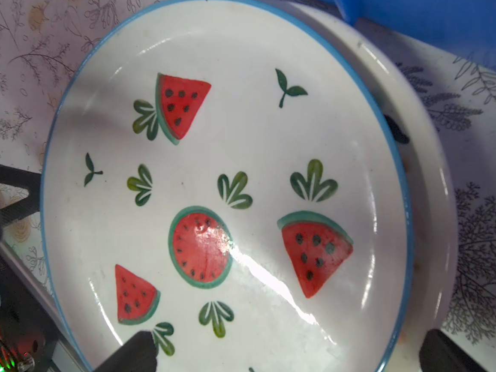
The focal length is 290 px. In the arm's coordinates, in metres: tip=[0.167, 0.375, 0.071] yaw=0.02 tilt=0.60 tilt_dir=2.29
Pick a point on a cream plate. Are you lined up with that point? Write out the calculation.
Cream plate: pixel (429, 183)
Spot straight below the gripper: (322, 300)
Offset right in the picture ≈ 0.043 m
Offset up in the picture ≈ 0.050 m
Picture right, in the arm's axes = (cos(yaw), sin(yaw)) = (cos(0.02), sin(0.02)) = (1.000, 0.020)
Picture up, in the arm's axes = (-sin(yaw), cos(yaw)) = (-0.020, 1.000)
Move = offset right · picture right + offset up · picture up = 0.043 · (1.000, 0.020) + 0.050 · (-0.020, 1.000) = (0.042, 0.051) m
Target = tip + move = (0.167, 0.375) + (0.042, 0.051) = (0.209, 0.426) m
Distance to move = √(0.042² + 0.051²) = 0.066 m
Lined up (within 0.02 m)? 0.066 ≥ 0.02, so no
